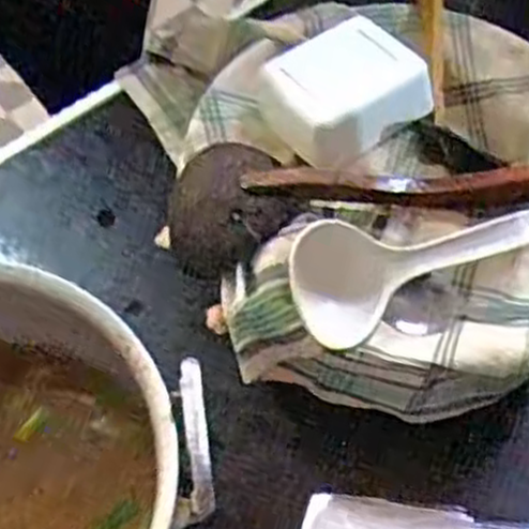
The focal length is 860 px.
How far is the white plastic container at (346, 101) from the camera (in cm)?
59.5
